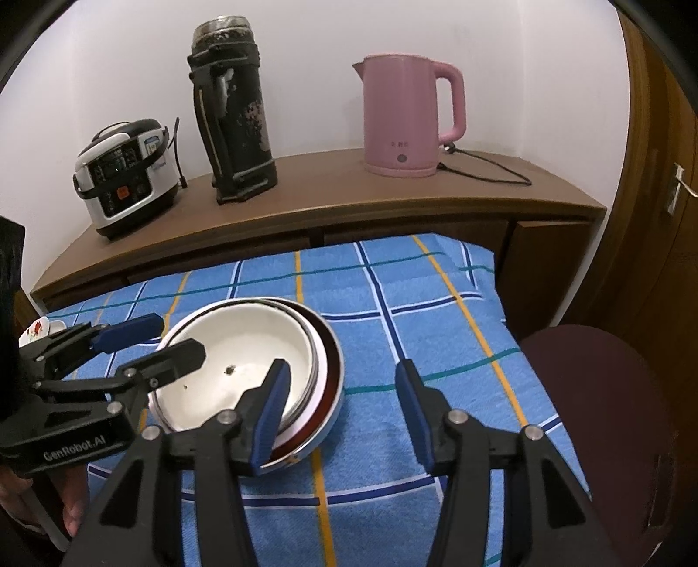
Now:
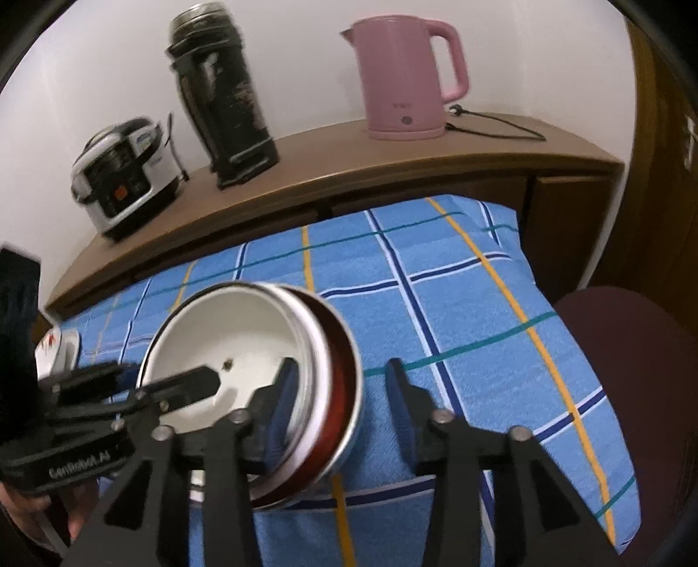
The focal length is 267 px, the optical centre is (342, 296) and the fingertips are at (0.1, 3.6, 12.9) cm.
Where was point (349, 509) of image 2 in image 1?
[330, 507]
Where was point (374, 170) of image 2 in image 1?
[367, 205]
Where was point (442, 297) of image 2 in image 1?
[418, 330]
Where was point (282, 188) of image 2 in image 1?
[280, 213]
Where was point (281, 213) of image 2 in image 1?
[276, 235]
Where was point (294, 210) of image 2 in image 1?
[288, 234]
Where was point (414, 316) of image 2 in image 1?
[392, 344]
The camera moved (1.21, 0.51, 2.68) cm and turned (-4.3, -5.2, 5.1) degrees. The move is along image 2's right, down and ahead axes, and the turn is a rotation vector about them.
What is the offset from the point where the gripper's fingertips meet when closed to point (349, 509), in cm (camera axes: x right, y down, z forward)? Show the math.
Match in image 1: (330, 507)
Lens distortion: too large to triangulate
Estimated depth ~ 11.4 cm
Right of the camera ~ 0.4 cm
Down from the camera ~ 11.9 cm
From the fingertips = (right, down, depth) - fingertips = (0.4, 11.9, 11.4) - (0.1, 3.6, 12.9) = (0.3, 8.3, -1.5) cm
Between the fingers? no
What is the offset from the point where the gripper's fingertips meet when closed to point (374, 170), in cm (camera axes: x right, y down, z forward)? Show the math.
Match in image 1: (367, 205)
Lens distortion: small
Without the rotation = (367, 205) rotated by (4.3, 5.2, -5.1) degrees = (383, 178)
Parallax in x = 383 - 374 = 9 px, too small to triangulate
Estimated depth ~ 30.4 cm
Right of the camera ~ 4.0 cm
Down from the camera ~ -15.7 cm
From the fingertips = (right, down, depth) - fingertips = (4.0, -15.7, 30.4) - (0.1, 3.6, 12.9) = (3.9, -19.3, 17.5) cm
Between the fingers? no
